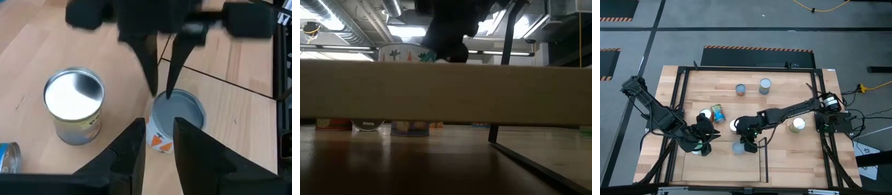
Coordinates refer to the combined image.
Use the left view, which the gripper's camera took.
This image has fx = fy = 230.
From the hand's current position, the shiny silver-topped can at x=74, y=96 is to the left.
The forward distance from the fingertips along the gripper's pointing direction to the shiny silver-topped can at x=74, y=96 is 0.142 m.
